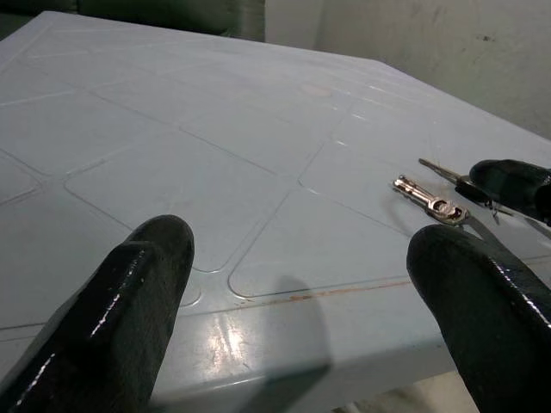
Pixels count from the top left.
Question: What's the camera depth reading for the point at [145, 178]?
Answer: 20.8 cm

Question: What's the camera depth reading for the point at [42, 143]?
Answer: 21.9 cm

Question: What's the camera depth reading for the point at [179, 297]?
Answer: 9.4 cm

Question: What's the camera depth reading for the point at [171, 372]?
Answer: 11.1 cm

